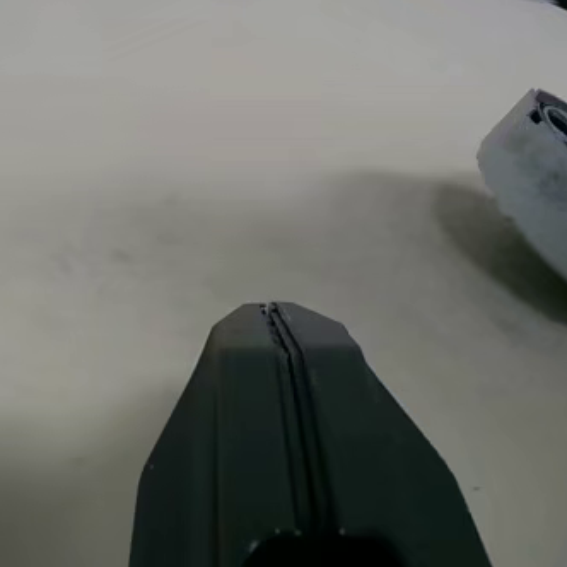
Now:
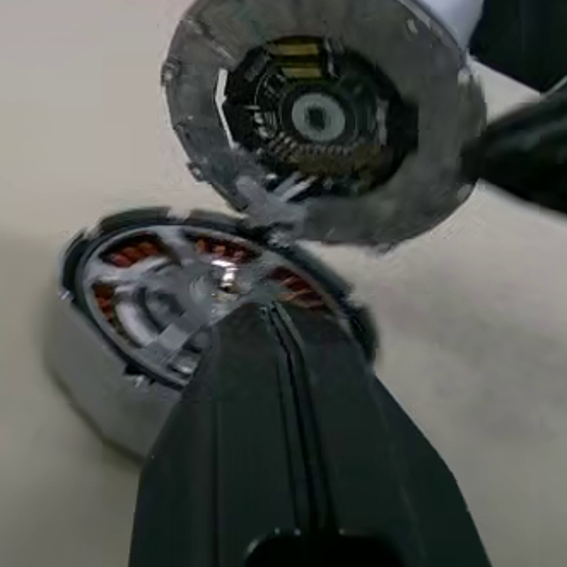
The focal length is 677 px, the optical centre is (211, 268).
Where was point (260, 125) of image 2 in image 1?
moved
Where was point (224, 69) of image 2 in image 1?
moved
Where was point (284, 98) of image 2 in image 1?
moved
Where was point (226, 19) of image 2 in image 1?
moved
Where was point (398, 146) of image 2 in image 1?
moved
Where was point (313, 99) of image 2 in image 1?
moved
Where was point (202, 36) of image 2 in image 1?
moved
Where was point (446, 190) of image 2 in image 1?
moved
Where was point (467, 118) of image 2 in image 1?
moved
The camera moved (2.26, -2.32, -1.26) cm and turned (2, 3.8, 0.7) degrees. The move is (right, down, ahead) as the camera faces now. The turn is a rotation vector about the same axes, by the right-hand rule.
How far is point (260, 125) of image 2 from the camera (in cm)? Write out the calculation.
In image 1: it moved, so can't triangulate
Estimated depth ≈ 16.9 cm
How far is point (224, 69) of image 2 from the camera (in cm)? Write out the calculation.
In image 1: it moved, so can't triangulate
Estimated depth ≈ 16.2 cm
